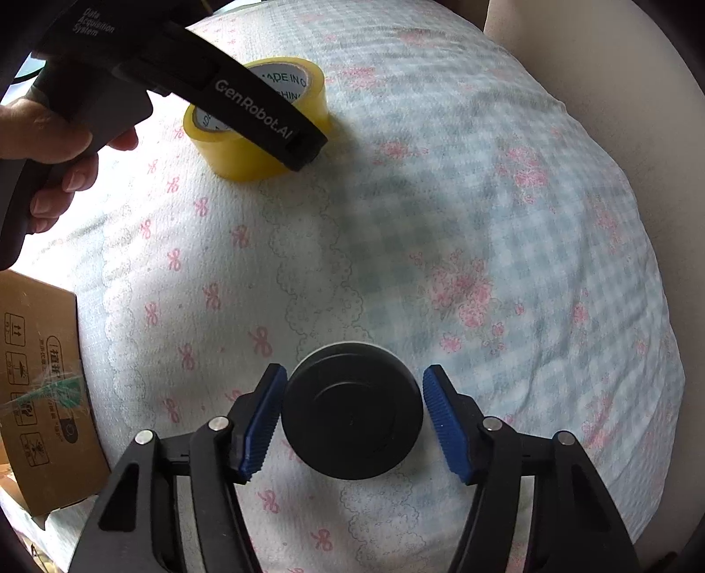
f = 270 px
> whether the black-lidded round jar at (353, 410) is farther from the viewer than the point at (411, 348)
nope
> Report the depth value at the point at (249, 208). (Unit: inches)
5.8 in
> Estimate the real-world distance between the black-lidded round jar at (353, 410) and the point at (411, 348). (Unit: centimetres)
5.7 cm
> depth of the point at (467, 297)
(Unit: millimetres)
137 mm
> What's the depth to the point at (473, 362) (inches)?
5.1 in
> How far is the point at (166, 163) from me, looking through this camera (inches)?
6.1 in
